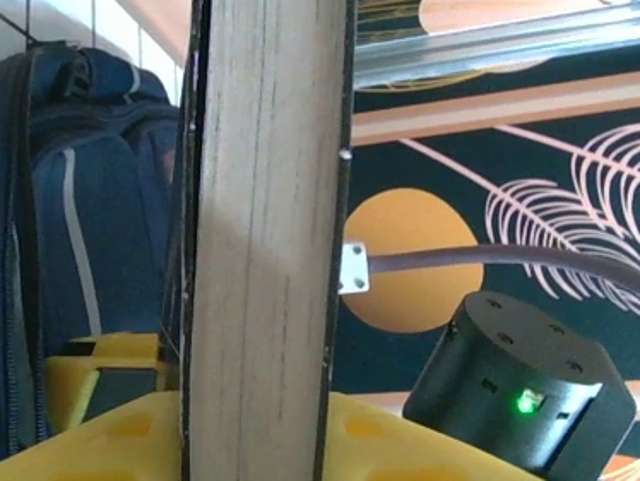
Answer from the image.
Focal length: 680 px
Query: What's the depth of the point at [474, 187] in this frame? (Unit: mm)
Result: 858 mm
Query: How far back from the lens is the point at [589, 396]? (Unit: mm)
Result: 260 mm
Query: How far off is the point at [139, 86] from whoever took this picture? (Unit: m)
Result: 0.527 m
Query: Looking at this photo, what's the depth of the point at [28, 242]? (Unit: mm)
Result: 258 mm
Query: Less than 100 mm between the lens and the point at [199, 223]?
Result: yes
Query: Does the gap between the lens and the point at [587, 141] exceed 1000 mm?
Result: no
